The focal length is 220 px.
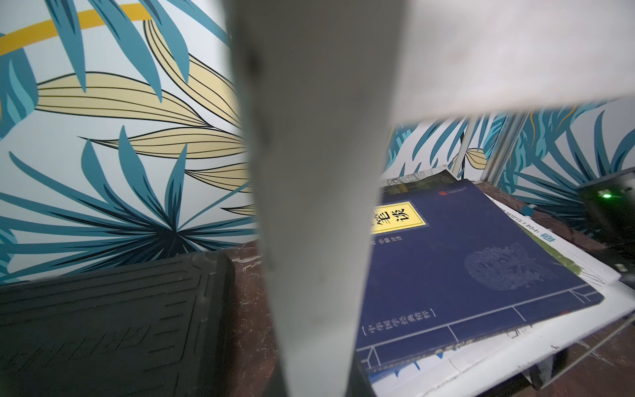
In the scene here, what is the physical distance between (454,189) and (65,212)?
0.56 m

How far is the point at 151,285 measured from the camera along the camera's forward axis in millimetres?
309

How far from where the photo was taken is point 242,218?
0.47m

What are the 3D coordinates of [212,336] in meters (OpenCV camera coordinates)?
(-0.123, 0.152, 0.259)

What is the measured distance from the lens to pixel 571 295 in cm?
15.0

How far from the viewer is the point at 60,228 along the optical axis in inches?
14.12

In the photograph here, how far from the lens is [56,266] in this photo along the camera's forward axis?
1.255 ft

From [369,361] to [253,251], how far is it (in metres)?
0.38

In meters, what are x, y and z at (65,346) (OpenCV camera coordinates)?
(-0.282, 0.155, 0.248)

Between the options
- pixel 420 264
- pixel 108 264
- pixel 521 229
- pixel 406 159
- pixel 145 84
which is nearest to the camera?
pixel 420 264

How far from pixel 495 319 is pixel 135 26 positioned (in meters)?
0.47

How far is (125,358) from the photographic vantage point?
0.24 m

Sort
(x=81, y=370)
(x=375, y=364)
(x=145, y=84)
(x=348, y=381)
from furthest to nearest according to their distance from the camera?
(x=145, y=84) → (x=81, y=370) → (x=375, y=364) → (x=348, y=381)

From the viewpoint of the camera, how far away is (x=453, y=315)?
0.14 metres

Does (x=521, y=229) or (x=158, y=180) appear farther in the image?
(x=158, y=180)

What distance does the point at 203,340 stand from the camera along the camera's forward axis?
25.2cm

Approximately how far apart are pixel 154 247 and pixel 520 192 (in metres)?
0.96

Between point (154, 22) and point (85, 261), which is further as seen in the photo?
point (85, 261)

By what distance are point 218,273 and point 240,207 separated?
0.16m

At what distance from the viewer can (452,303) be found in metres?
0.14

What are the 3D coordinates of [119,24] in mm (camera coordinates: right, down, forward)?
(-249, -204, 279)

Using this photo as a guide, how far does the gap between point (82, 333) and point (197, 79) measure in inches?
13.32
